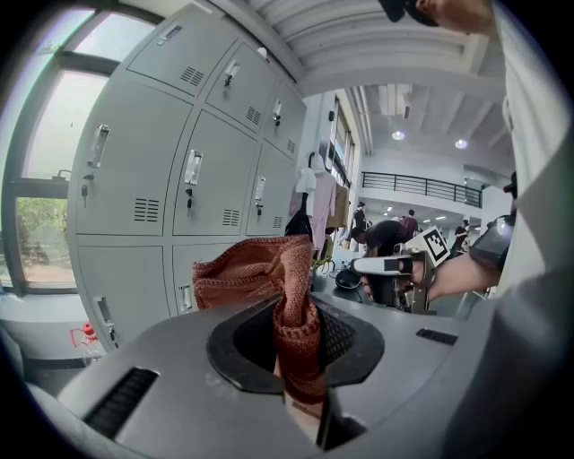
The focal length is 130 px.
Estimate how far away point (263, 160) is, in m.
0.559
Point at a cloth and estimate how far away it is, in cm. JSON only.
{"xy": [337, 220], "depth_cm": 169.4}
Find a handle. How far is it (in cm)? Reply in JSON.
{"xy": [195, 158], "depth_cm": 34.7}
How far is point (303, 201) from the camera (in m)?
1.181
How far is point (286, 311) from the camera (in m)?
0.075
